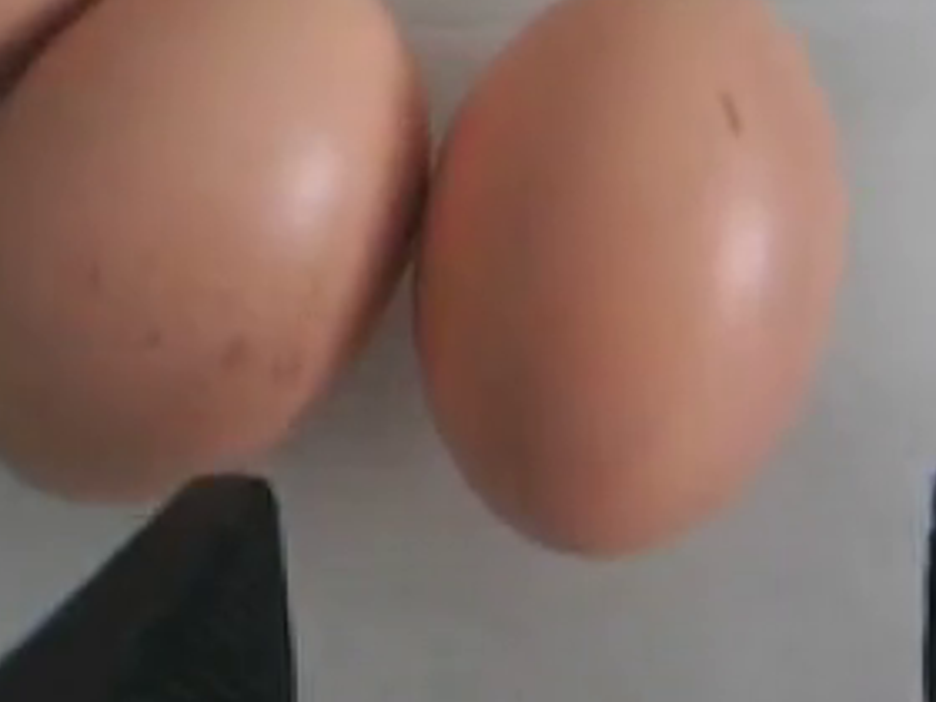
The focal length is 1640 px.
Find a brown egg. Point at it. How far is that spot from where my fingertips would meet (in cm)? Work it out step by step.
Where the fingertips would meet: at (605, 591), depth ~ 12.0 cm
Brown egg: at (630, 259), depth ~ 14.9 cm
Ahead = object depth - fingertip depth = 14.9 - 12.0 = 2.9 cm
Right of the fingertips ~ 0.3 cm
Down from the fingertips ~ -2.2 cm
Total distance = sqrt(ahead**2 + right**2 + down**2) = sqrt(2.9**2 + 0.3**2 + (-2.2)**2) = 3.7 cm
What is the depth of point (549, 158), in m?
0.152
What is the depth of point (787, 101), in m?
0.160
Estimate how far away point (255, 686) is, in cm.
10.8
